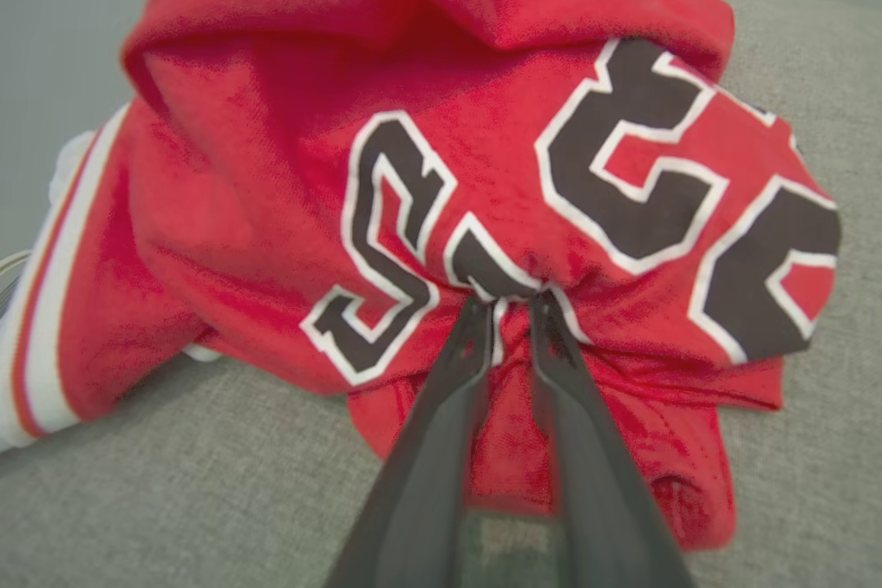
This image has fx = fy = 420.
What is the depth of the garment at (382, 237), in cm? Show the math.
Actual size ≈ 18.4 cm
Edge pixels: (56, 205), (832, 283)
Size in pixels = sqrt((832 - 56)^2 + (283 - 205)^2) = 780 px
Distance = focal length * actual size / size in pixels = 420 * 18.4 / 780 = 9.9 cm
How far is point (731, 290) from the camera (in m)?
0.08
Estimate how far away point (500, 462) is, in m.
0.09
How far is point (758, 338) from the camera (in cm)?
8.3
